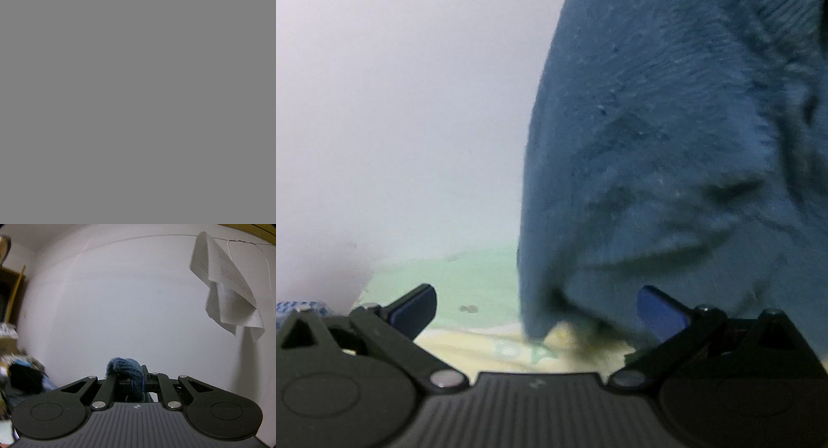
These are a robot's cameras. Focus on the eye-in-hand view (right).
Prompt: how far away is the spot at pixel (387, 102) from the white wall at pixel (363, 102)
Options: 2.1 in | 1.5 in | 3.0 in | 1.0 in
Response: 2.1 in

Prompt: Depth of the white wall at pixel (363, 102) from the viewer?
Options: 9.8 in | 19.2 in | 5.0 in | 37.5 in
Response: 19.2 in

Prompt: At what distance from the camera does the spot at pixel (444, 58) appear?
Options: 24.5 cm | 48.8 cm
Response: 48.8 cm

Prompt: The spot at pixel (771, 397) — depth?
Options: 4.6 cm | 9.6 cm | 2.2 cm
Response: 4.6 cm

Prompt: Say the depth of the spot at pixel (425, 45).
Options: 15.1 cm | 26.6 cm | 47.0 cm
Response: 47.0 cm

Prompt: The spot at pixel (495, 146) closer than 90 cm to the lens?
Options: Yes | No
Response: Yes

